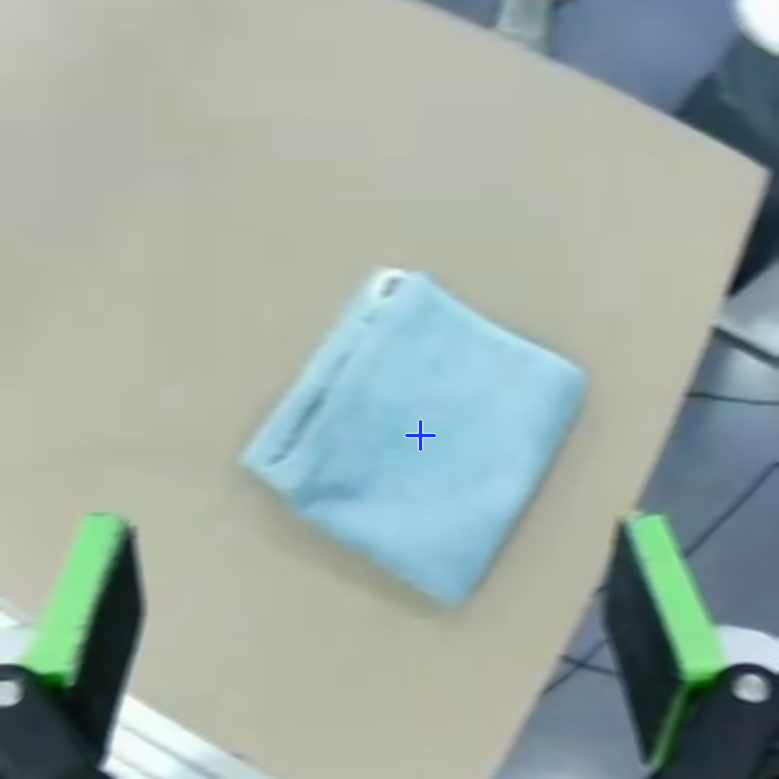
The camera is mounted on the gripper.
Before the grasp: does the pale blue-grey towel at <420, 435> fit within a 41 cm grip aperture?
Yep.
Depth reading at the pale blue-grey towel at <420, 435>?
About 59.1 cm.
